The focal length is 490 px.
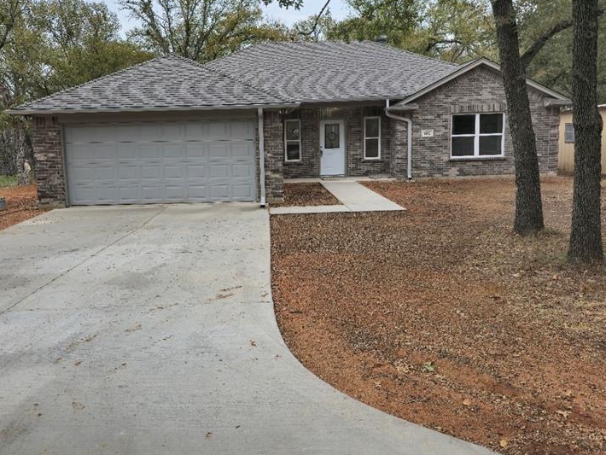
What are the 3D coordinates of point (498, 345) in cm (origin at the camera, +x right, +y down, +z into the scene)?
(159, 96, 423)

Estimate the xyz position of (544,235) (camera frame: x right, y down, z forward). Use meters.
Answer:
(3.65, 0.09, 7.83)

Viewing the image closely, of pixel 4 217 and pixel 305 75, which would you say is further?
pixel 305 75

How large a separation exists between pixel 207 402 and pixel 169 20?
31.4 meters

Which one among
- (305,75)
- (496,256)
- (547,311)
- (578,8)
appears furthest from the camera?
(305,75)

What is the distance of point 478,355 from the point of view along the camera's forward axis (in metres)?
4.05

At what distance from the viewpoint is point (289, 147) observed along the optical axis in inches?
662

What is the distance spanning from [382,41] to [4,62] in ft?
55.9

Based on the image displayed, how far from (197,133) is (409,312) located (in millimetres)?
8542

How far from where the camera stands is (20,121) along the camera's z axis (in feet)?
64.7

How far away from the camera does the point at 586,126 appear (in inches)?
242

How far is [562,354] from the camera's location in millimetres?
4087

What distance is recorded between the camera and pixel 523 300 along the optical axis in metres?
5.29

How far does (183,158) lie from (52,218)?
135 inches

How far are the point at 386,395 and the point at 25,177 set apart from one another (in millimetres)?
22243

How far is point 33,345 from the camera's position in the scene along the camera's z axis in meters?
4.09

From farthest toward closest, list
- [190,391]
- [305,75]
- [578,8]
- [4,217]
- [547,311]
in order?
1. [305,75]
2. [4,217]
3. [578,8]
4. [547,311]
5. [190,391]

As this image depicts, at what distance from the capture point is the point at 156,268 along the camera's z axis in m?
6.61

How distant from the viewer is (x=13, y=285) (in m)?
5.77

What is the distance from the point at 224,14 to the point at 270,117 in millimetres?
21119

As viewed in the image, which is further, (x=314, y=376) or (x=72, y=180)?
(x=72, y=180)

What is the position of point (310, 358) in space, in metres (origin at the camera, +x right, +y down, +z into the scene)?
(0.04, 1.05, 3.99)

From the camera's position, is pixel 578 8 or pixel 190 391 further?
pixel 578 8
